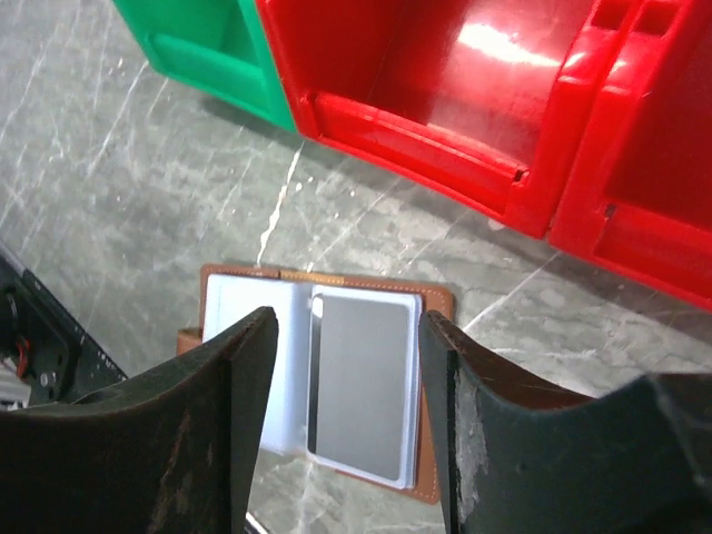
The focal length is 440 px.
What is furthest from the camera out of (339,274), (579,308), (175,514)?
(339,274)

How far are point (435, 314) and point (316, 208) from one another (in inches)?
4.83

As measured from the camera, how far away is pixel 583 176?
12.1cm

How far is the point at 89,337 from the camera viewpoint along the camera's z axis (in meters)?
0.358

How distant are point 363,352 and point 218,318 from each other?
0.094 meters

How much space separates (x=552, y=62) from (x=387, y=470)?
196mm

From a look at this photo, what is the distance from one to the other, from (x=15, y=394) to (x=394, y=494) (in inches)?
14.93

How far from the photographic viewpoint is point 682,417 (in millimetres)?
33

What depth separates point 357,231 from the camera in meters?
0.228

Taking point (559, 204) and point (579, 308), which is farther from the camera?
point (579, 308)

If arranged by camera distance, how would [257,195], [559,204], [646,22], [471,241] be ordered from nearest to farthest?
[646,22] < [559,204] < [471,241] < [257,195]

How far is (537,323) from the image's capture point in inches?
7.27

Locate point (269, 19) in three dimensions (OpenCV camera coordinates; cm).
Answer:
(-3.4, -8.8, 15.7)

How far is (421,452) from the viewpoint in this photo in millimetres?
204

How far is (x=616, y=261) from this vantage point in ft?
0.457

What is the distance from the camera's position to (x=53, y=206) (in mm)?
383

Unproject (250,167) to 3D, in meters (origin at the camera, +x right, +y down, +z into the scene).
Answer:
(-0.069, -0.058, 0.264)

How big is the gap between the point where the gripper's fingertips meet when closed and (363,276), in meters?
0.078

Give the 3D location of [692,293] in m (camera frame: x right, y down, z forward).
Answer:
(0.099, 0.009, 0.131)

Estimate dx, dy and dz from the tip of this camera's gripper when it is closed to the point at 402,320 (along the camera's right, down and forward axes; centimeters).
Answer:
(2.1, 1.0, 5.6)

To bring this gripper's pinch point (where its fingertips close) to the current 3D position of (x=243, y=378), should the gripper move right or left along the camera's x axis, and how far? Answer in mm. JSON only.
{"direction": "left", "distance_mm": 28}

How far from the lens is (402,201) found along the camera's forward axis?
0.215m

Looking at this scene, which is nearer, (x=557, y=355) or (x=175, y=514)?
(x=175, y=514)

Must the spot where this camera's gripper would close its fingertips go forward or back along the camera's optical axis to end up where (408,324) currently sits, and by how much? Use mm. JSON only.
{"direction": "forward", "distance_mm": 54}

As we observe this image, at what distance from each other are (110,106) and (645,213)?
0.366 metres

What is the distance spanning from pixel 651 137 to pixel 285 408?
210 mm
